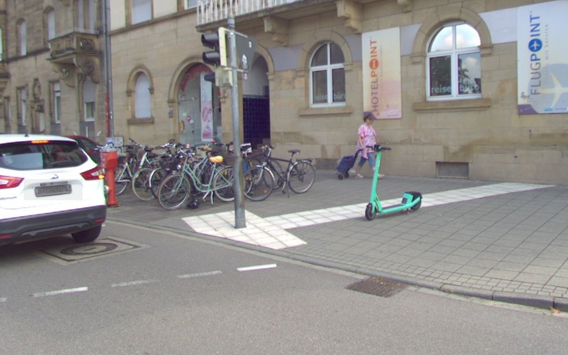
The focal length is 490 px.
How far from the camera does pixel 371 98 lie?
12.6m

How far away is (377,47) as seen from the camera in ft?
40.5

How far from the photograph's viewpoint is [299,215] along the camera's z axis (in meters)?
8.56

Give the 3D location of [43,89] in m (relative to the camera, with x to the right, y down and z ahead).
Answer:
(-12.55, -4.46, 25.51)

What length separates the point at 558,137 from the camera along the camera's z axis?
9.89 metres

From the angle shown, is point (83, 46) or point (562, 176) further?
point (83, 46)

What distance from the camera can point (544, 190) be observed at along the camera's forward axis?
9551 millimetres

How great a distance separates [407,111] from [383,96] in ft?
2.47

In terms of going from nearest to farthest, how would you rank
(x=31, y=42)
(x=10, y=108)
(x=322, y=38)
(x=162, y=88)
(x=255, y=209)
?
(x=255, y=209), (x=322, y=38), (x=162, y=88), (x=31, y=42), (x=10, y=108)

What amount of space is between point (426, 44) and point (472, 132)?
2350mm

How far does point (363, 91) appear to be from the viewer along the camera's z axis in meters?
12.8

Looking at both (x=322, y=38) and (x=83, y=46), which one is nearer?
(x=322, y=38)

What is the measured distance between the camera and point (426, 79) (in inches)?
462

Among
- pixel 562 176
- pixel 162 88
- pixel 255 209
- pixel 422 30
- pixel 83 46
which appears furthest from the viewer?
pixel 83 46

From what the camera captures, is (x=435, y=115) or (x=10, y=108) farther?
(x=10, y=108)

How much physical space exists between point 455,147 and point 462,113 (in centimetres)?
78

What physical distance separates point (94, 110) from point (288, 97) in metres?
13.1

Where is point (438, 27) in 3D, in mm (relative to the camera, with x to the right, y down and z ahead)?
(3693, -3452, 11466)

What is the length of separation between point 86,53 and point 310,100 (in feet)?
39.8

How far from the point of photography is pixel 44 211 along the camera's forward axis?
18.2ft

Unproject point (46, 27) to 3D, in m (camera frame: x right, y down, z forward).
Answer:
(-12.30, -7.52, 25.06)

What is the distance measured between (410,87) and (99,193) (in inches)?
325

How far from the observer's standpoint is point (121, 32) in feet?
65.8
